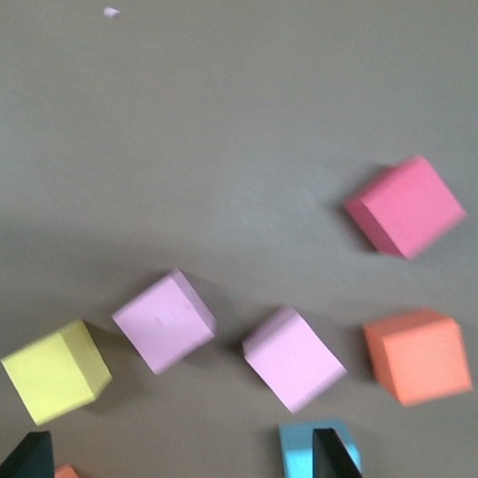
If the gripper travels 0.13m the way it's pointing, do its fingertips stop short of the point level with the pink block @ (406, 209)?
A) No
B) Yes
Answer: B)
To end up at the purple block @ (284, 349), should the pink block @ (406, 209) be nudged left or right?
A) right
B) left
Answer: B)
Relative to the yellow cube @ (58, 374), is the gripper on the right?
A) No
B) Yes
Answer: B)
To place the yellow cube @ (58, 374) at the pink block @ (406, 209), would a person move it down or up in the picture?
A) up
B) down
Answer: A)
To be placed on the purple block @ (284, 349), does the pink block @ (406, 209) have to go down or up in the frame?
A) down
B) up
Answer: A)
